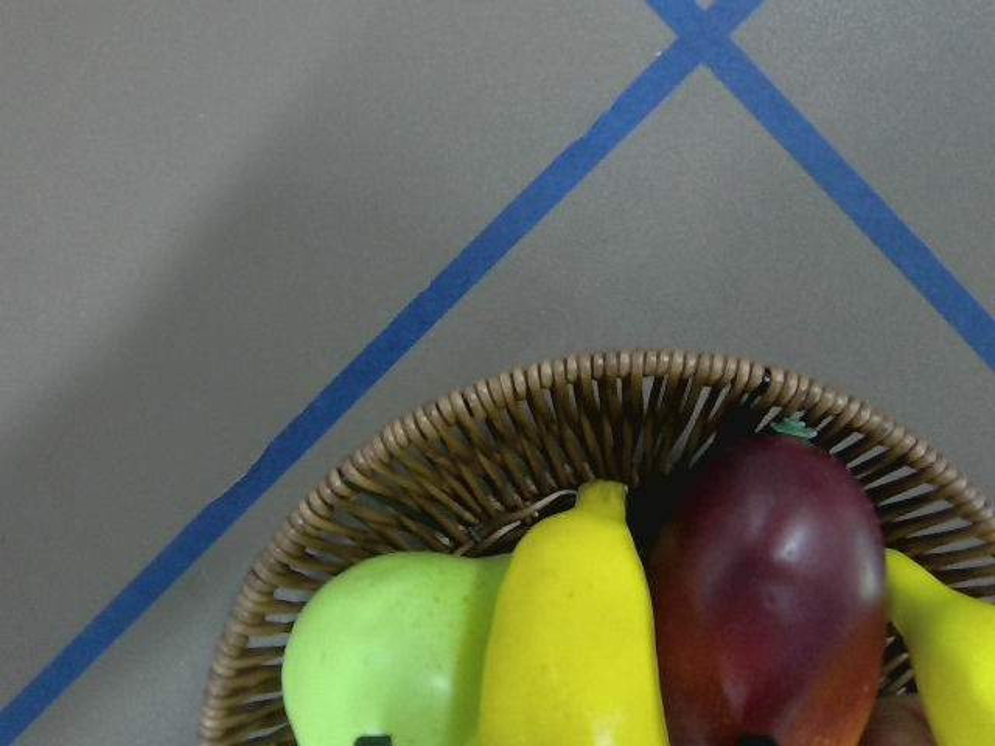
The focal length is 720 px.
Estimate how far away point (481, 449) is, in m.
0.20
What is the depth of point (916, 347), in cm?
21.4
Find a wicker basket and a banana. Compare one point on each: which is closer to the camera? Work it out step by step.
Wicker basket: at (451, 477), depth ≈ 20.1 cm
Banana: at (571, 679), depth ≈ 13.1 cm
Compare the depths: 13.1 < 20.1
Closer: banana
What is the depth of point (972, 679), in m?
0.14
